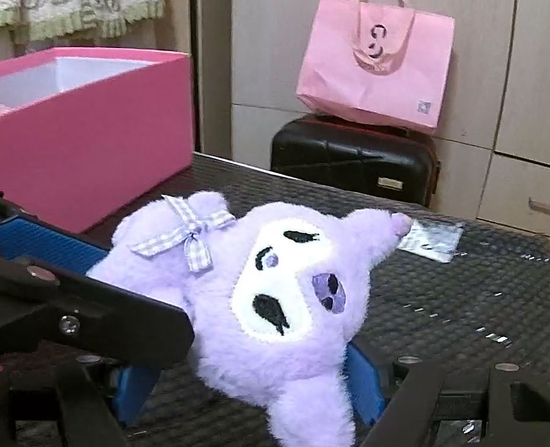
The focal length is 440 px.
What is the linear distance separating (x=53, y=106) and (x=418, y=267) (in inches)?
10.38

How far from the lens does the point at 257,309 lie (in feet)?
0.434

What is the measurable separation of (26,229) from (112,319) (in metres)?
0.062

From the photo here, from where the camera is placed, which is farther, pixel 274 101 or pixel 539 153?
pixel 274 101

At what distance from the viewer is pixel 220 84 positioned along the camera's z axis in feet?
4.555

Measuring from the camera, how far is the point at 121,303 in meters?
0.104

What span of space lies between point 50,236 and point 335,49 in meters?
0.884

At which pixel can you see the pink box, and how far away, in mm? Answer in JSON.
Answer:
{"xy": [60, 150], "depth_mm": 273}

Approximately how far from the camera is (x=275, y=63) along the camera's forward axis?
1081mm

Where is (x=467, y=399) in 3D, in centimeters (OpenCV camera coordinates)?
(4.0, 3.6, 8.1)

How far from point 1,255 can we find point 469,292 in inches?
10.30

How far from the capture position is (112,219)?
33.4 cm

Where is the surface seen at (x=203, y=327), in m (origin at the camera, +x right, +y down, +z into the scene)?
(-0.021, 0.031, 0.129)

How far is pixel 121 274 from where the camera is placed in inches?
5.30

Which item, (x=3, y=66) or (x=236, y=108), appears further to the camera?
(x=236, y=108)

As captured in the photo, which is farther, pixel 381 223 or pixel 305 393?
pixel 381 223

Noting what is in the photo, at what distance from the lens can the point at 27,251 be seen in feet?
0.450

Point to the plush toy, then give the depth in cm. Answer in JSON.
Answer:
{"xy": [286, 293], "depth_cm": 13.5}

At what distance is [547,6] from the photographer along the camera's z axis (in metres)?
0.772

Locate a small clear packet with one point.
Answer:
(431, 239)

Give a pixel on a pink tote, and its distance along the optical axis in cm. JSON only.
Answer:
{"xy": [375, 67], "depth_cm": 88.0}

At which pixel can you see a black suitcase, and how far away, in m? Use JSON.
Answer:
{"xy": [354, 165], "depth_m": 0.893}
